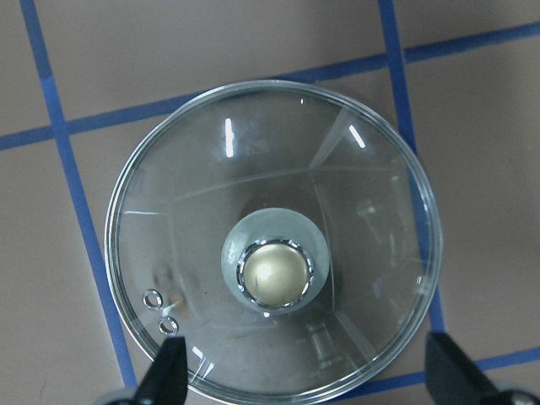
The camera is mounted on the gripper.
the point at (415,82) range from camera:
10.6 inches
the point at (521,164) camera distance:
10.9 inches
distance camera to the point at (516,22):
10.4 inches
